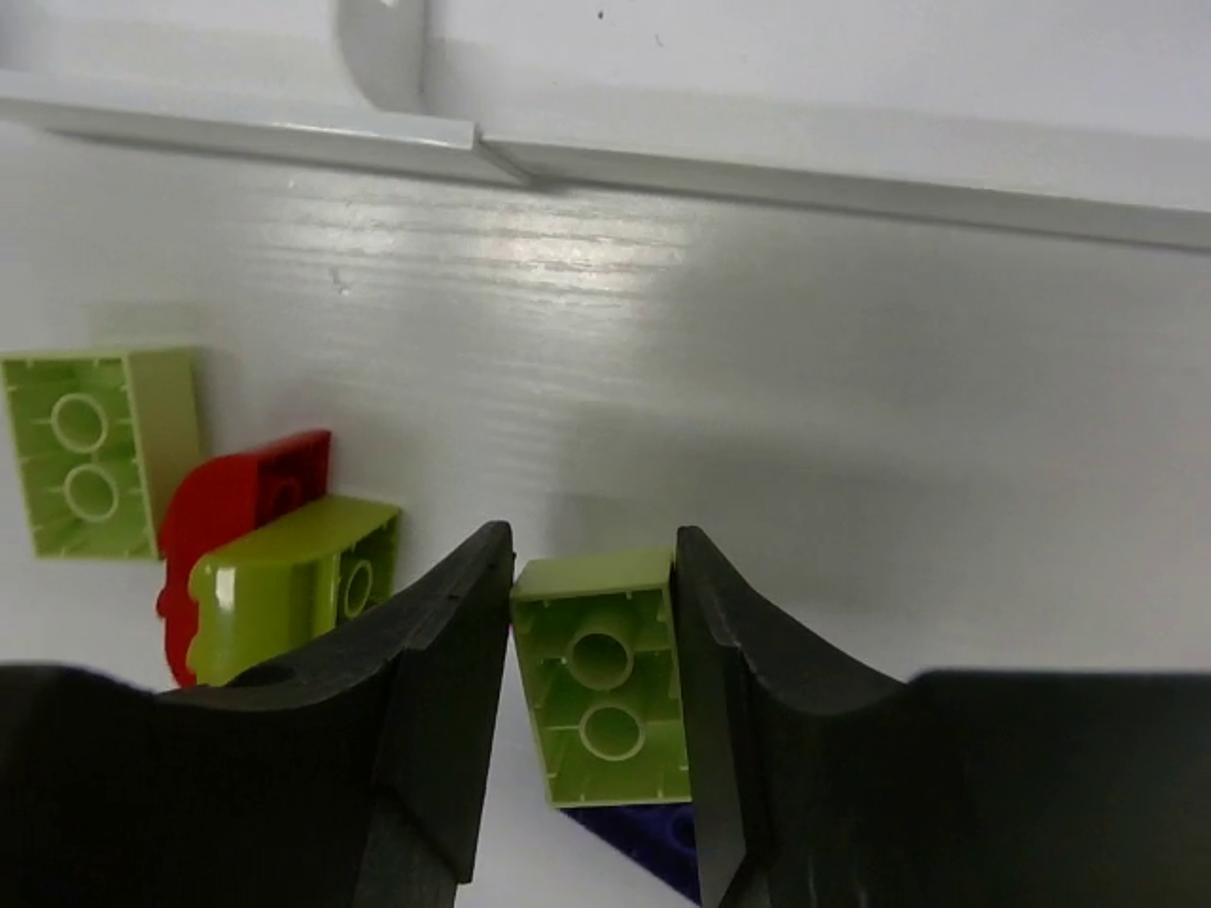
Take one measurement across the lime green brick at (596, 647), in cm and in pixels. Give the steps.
Physical size ≈ 4.6 cm
Opposite edges: (589, 557), (609, 802)
Size in the image = √((609 − 589)² + (802 − 557)²) = 246 px
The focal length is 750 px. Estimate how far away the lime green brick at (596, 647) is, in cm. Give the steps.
Depth = focal length × physical size / size in the image = 750 × 4.6 / 246 = 14.0 cm
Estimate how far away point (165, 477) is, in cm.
16.6
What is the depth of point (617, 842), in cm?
18.1
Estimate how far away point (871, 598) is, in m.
0.171
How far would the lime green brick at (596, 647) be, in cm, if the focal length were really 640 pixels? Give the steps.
Depth = focal length × physical size / size in the image = 640 × 4.6 / 246 = 12.0 cm
